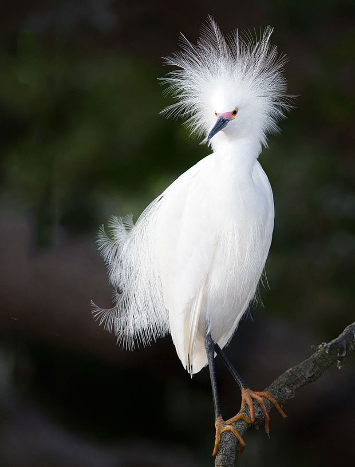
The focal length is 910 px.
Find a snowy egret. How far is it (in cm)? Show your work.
Pixel: (204, 214)
Edge pixels: (214, 453), (237, 31)
Apparent size = √((237 − 214)² + (453 − 31)²) = 423 px
Actual size ≈ 50.0 cm
Depth = focal length × actual size ÷ apparent size = 910 × 50.0 ÷ 423 = 107.6 cm
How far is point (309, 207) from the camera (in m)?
1.471
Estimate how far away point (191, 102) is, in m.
1.100
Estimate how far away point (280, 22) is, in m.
1.444
